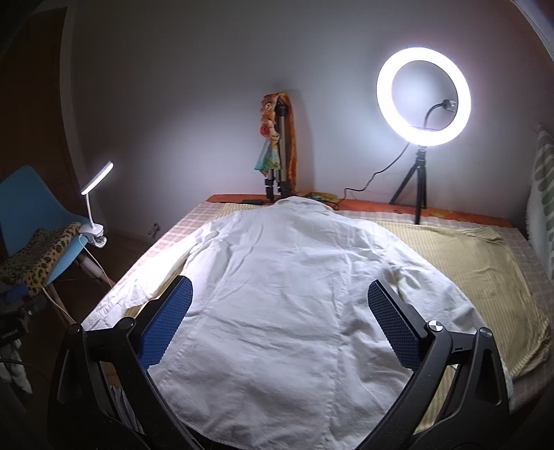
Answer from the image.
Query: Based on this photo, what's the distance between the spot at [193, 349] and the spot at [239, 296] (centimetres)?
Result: 13.0 cm.
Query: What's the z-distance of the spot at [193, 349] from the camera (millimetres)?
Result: 269 mm.
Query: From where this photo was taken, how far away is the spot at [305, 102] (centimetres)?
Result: 53.8 cm.
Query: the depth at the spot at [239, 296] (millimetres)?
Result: 365 mm.
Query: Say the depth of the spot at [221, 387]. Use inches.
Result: 8.6 in.
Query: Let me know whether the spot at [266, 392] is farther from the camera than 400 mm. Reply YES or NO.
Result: NO.
